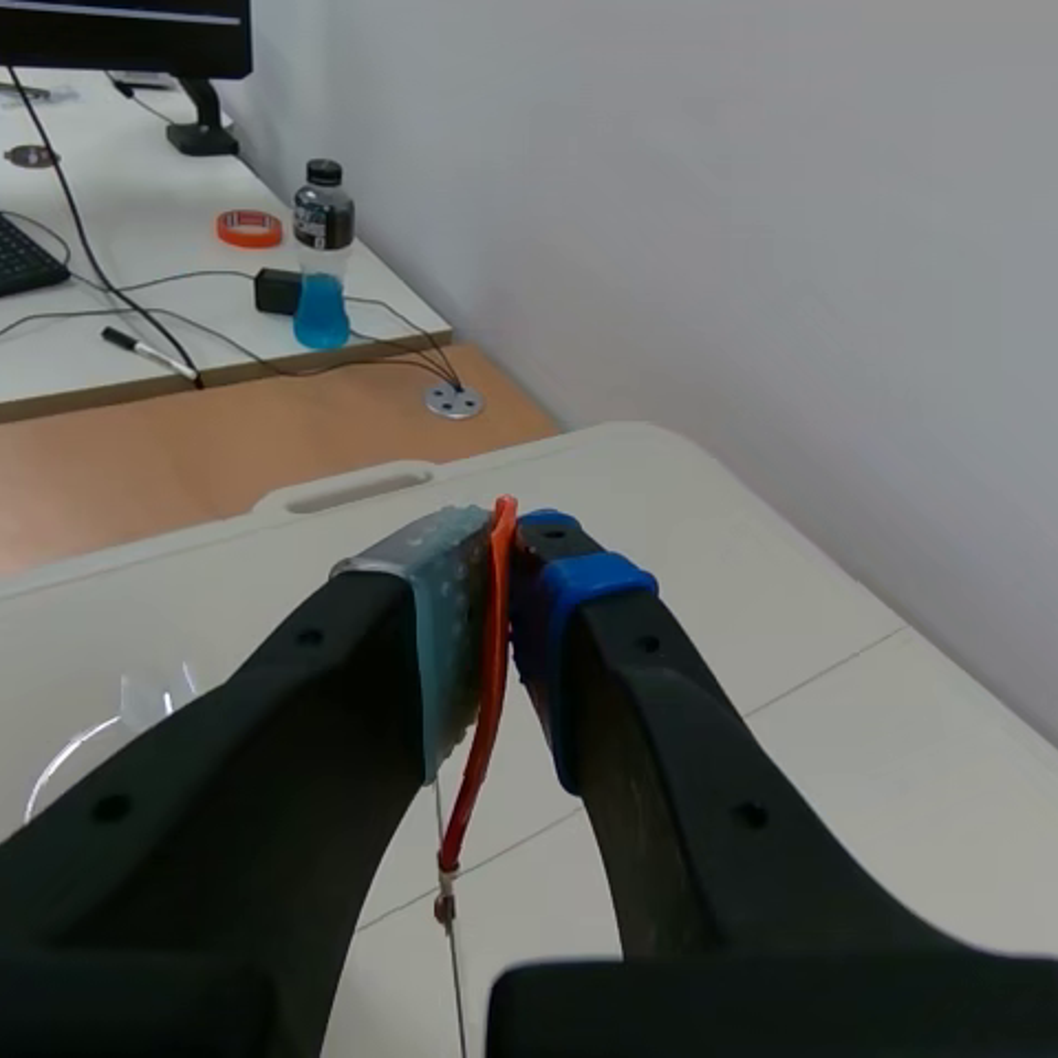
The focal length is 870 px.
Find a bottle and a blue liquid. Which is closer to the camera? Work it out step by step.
Bottle: pixel (322, 219), depth ≈ 97.1 cm
Blue liquid: pixel (318, 325), depth ≈ 106.9 cm
Comparison: 97.1 < 106.9
Closer: bottle
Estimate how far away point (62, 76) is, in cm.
158.6
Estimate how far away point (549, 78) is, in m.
0.899
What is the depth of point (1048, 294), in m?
0.577
